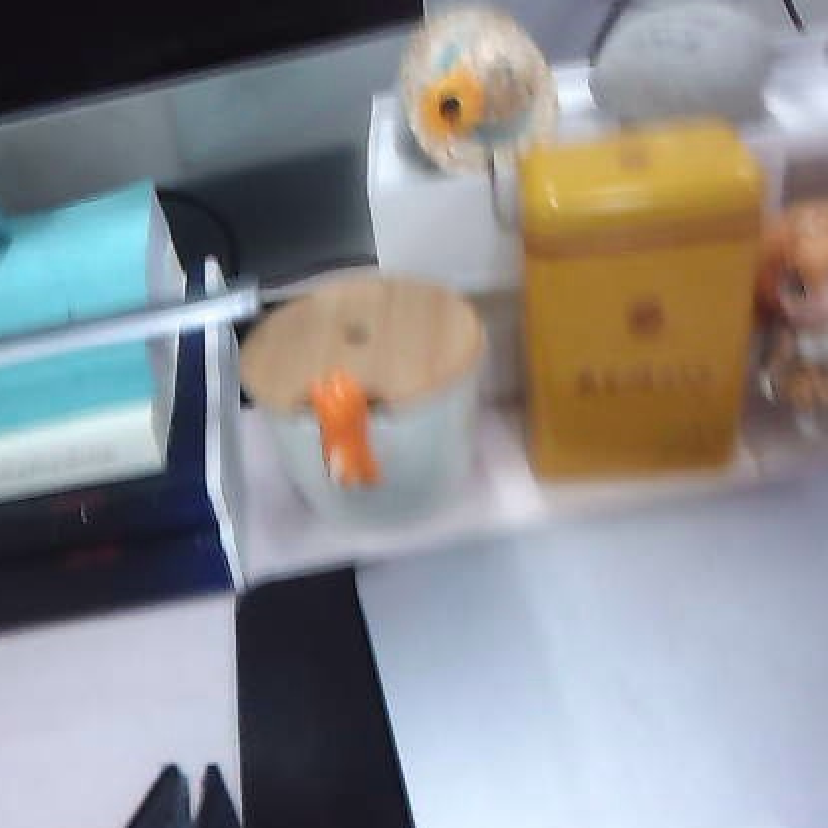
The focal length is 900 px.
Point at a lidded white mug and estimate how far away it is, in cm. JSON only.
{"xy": [362, 421], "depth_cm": 33.4}
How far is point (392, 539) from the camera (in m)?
0.392
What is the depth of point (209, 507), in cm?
37.7
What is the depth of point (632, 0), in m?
0.528
